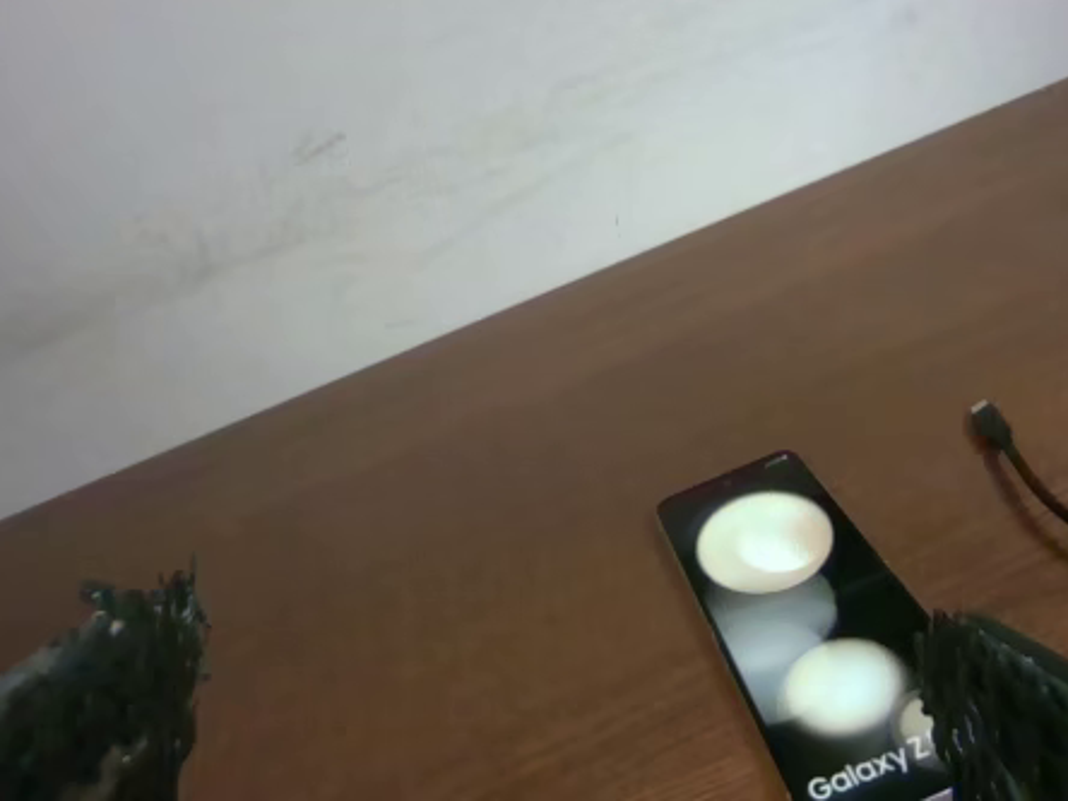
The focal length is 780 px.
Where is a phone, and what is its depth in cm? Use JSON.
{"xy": [814, 616], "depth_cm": 28.6}
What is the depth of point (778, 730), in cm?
25.6
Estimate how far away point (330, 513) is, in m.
0.470
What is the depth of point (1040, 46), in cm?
63.2
